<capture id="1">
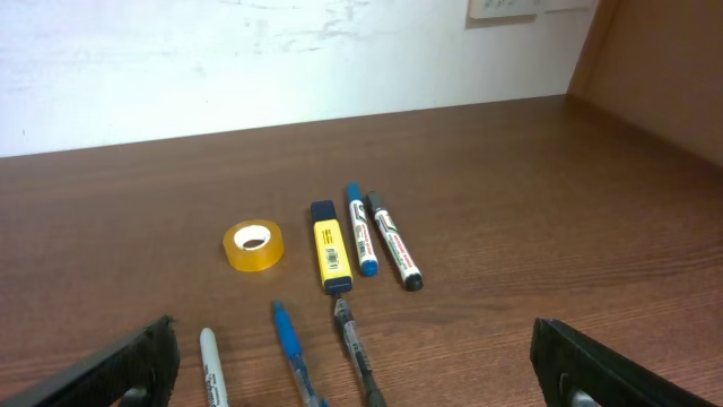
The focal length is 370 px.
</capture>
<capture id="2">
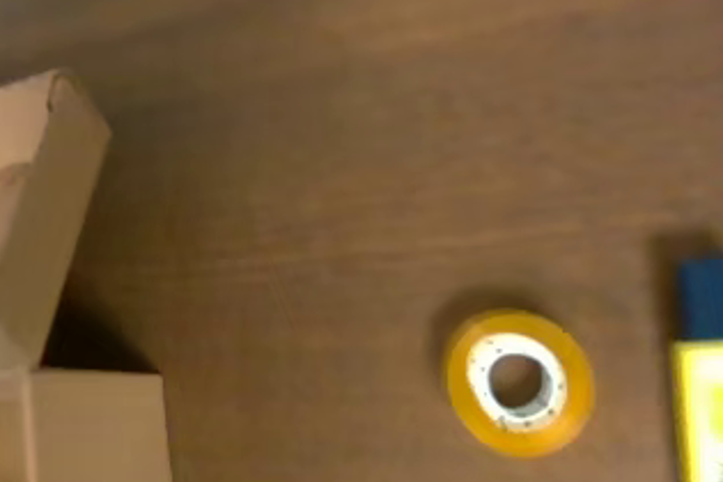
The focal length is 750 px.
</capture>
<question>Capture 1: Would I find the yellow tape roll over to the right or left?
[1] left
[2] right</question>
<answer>[1]</answer>
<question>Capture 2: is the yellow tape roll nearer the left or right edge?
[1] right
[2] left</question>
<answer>[1]</answer>
